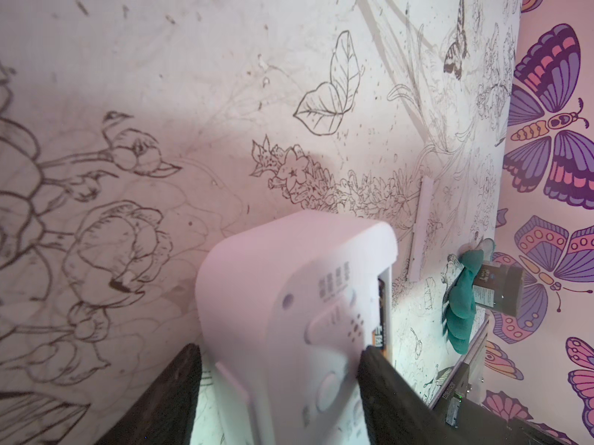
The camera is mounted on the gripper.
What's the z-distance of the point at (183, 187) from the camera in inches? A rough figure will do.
That's 4 inches.
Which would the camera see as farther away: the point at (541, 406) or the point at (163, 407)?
The point at (541, 406), by depth.
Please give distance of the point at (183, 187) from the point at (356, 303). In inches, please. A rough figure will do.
approx 3 inches
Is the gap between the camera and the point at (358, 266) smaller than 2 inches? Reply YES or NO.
NO
